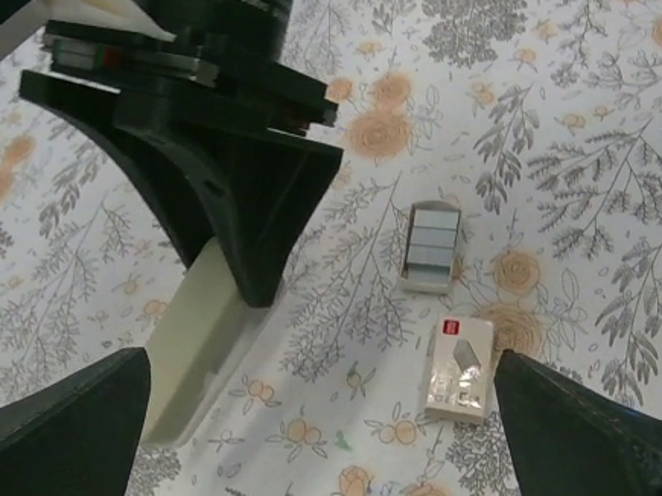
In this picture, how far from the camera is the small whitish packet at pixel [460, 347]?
31.8 cm
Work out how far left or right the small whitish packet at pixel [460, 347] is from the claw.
Right by 7.1 cm
